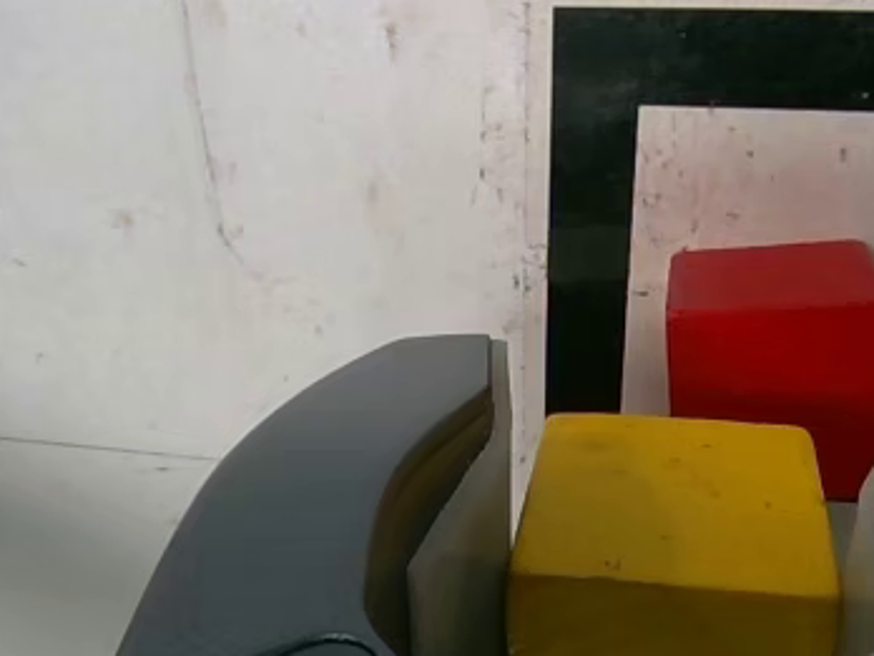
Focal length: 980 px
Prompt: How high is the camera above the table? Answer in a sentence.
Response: It's 21.3 centimeters up.

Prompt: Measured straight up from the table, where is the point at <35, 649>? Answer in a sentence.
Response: Its height is 0.0 centimeters.

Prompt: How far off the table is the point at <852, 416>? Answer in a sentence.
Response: Its height is 4.0 centimeters.

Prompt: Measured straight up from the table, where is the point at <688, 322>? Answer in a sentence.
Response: Its height is 3.8 centimeters.

